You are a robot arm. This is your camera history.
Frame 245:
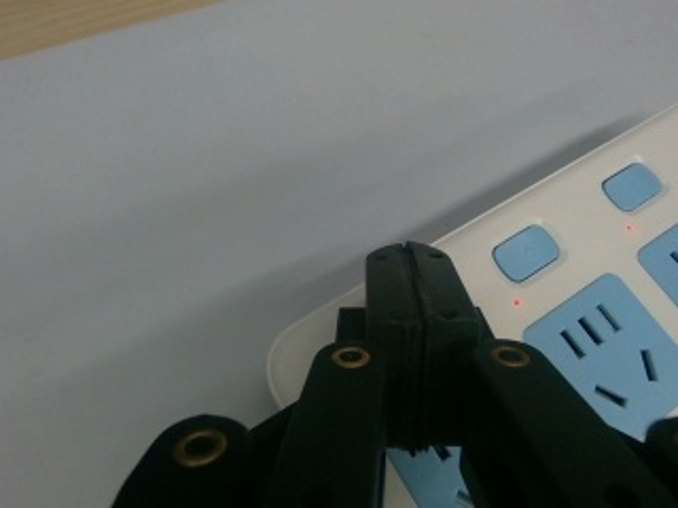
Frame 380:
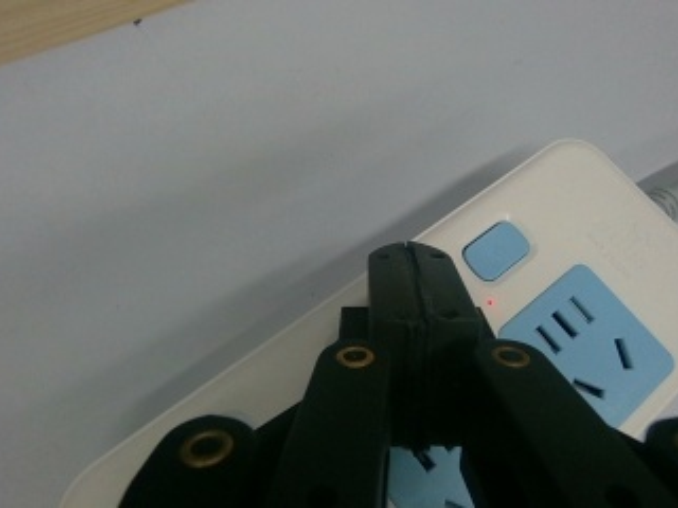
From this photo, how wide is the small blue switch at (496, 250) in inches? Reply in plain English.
The small blue switch at (496, 250) measures 0.4 inches across.
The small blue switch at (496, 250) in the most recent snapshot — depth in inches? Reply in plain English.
The range from the camera to the small blue switch at (496, 250) in the most recent snapshot is 4.8 inches.
